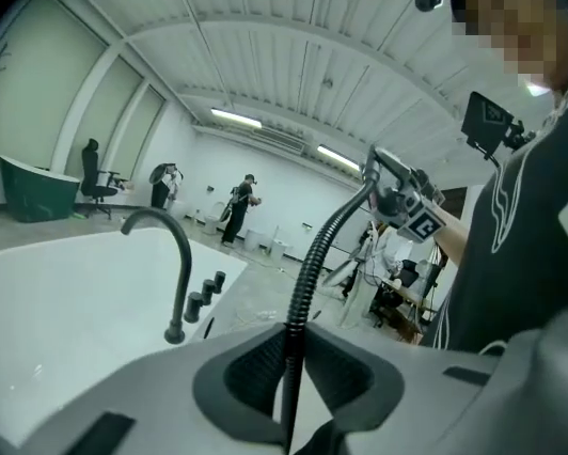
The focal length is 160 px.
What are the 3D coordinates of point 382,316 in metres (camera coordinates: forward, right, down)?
(2.084, 1.586, 1.421)

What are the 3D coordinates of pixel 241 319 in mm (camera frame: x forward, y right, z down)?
(1239, -375, 786)

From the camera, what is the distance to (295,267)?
3.566 metres

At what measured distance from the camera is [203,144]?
406.0 cm

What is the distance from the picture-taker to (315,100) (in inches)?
84.33

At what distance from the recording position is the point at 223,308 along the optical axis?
655mm

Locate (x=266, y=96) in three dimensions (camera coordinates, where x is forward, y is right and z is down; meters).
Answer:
(2.436, -0.334, -2.277)

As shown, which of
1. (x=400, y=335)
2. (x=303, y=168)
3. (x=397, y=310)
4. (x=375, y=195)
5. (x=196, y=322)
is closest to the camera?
(x=375, y=195)

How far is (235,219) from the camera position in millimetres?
3184

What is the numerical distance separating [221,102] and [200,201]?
2485mm

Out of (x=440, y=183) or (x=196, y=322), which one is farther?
(x=440, y=183)

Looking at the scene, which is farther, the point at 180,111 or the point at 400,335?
the point at 180,111

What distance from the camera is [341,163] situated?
3.824 m

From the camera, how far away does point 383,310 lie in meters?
2.178

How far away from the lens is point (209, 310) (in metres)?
0.474

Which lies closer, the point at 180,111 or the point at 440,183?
the point at 440,183

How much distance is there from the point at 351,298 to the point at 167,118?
189.62 inches

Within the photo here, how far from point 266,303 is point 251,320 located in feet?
1.286

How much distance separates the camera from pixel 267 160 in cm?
410.1

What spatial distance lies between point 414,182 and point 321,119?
295.8 centimetres

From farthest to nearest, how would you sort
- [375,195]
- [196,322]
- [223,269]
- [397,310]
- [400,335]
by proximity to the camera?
[397,310] → [400,335] → [223,269] → [196,322] → [375,195]

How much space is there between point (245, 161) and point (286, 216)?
180.1cm

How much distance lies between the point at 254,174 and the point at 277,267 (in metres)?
2.474
